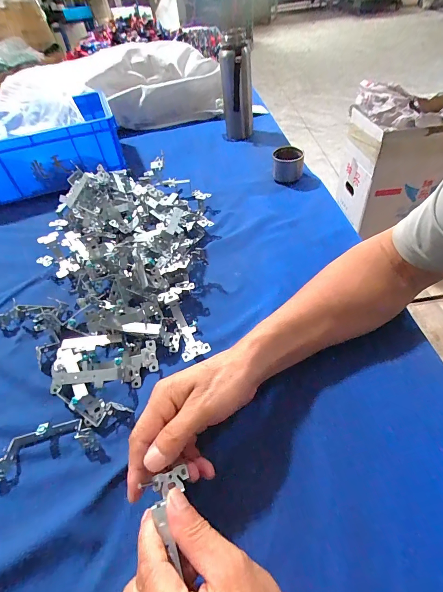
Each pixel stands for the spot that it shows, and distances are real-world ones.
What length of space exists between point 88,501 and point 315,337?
0.880 ft

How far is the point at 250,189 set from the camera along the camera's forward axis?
630 millimetres

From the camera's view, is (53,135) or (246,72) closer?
(53,135)

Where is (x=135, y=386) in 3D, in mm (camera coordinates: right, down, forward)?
(-100, 105, 352)

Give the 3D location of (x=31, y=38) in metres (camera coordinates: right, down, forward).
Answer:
(-1.213, -1.641, 1.932)

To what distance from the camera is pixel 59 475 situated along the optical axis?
0.296m

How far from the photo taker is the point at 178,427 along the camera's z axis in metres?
0.245

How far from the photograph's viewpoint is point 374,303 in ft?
1.111

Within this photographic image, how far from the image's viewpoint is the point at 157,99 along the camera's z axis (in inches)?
35.08

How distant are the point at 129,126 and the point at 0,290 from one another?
2.142 ft

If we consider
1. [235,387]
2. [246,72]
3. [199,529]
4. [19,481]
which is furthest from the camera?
[246,72]

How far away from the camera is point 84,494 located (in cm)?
27.9

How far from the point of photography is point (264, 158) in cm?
73.0

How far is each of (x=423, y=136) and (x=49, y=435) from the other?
1159 mm

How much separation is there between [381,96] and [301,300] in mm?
1138

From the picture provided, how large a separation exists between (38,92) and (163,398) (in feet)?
3.047

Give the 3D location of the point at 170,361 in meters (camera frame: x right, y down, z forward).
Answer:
(-0.062, 0.081, 0.373)

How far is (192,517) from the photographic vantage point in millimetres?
209

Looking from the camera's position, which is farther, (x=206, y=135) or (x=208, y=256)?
(x=206, y=135)

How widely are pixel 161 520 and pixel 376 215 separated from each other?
3.773 ft

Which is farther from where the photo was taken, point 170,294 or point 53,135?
point 53,135

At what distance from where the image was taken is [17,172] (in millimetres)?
629

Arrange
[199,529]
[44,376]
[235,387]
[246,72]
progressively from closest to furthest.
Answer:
[199,529], [235,387], [44,376], [246,72]
